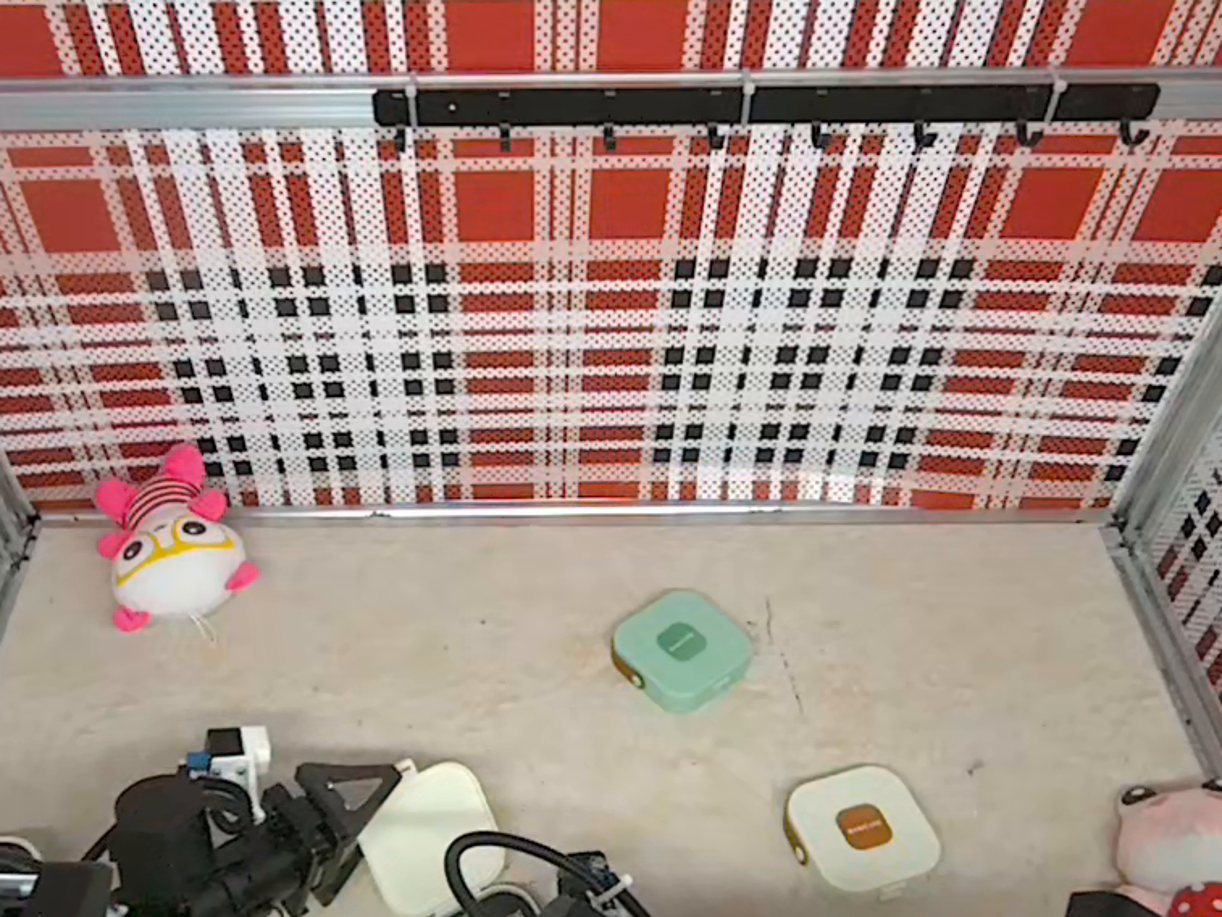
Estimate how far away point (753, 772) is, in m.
1.046
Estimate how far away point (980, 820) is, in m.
1.011
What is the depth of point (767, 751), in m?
1.066
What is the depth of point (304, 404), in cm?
118.6
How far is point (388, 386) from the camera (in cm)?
117.0
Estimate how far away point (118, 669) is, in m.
1.111
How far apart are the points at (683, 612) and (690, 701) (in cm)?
9.4
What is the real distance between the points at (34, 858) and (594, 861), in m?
0.438
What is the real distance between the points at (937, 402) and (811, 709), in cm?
35.3
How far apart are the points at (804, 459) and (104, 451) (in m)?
0.734
